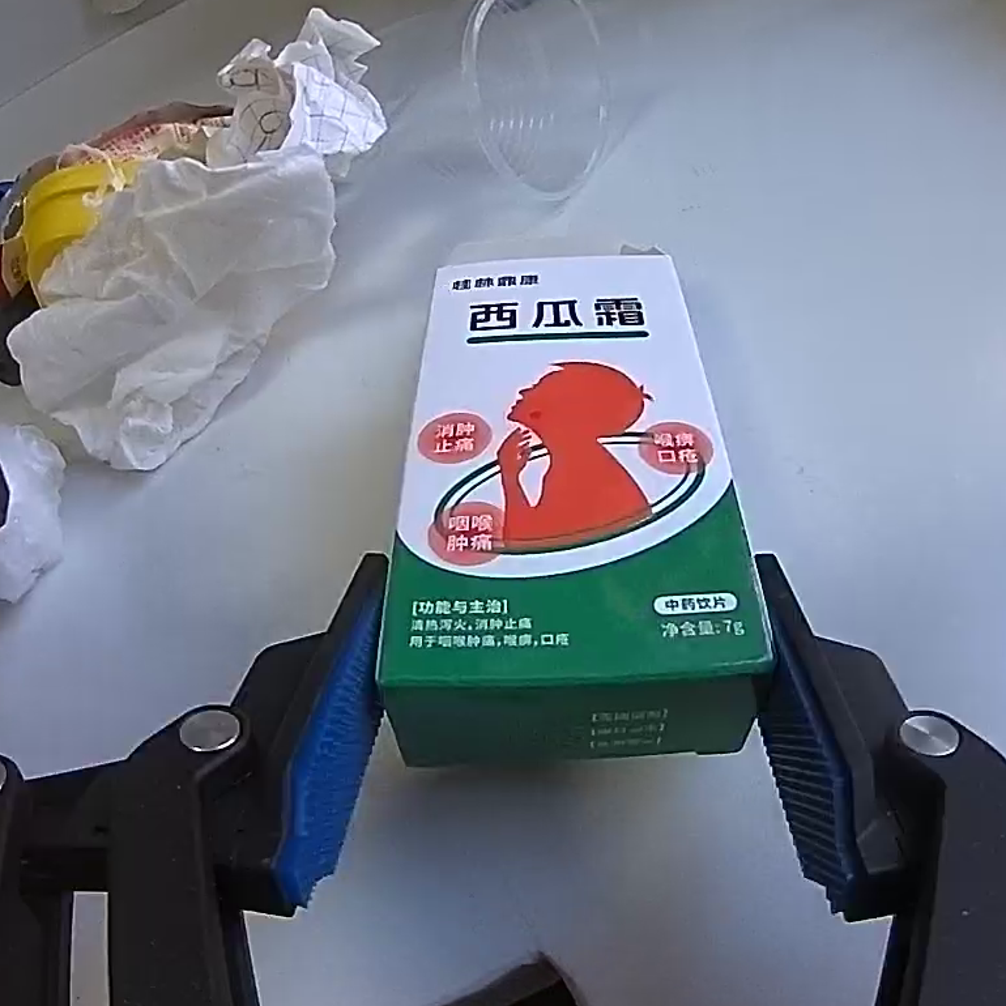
Prompt: Compared to 7 centimetres, is the green-and-white carton wider? True or false?
Response: false

Prompt: Depth to the green-and-white carton, please.
Response: 10.4 centimetres

